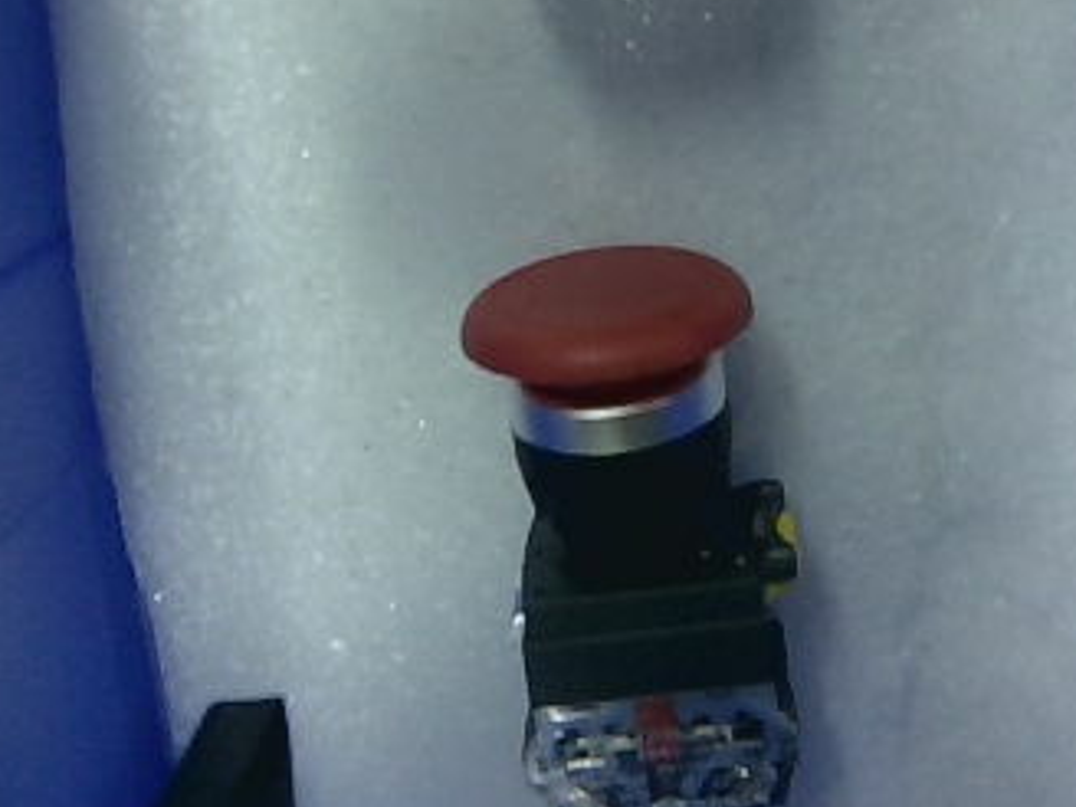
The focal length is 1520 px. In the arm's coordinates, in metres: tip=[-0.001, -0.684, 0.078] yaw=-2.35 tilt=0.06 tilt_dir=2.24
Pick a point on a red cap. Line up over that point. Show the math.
Red cap: pixel (595, 329)
Where the gripper would land: (707, 572)
Offset right in the picture ≈ -0.014 m
Offset up in the picture ≈ 0.034 m
Picture right, in the arm's axes = (cos(yaw), sin(yaw)) = (cos(-2.35), sin(-2.35)) = (-0.703, -0.711)
Picture up, in the arm's axes = (-sin(yaw), cos(yaw)) = (0.711, -0.703)
Move = offset right · picture right + offset up · picture up = -0.014 · (-0.703, -0.711) + 0.034 · (0.711, -0.703) = (0.034, -0.014) m
Goal = tip + move = (-0.001, -0.684) + (0.034, -0.014) = (0.033, -0.698) m
Distance to move = √(0.034² + (-0.014)²) = 0.037 m
Lined up already (within 0.02 m)? 0.037 ≥ 0.02, so no
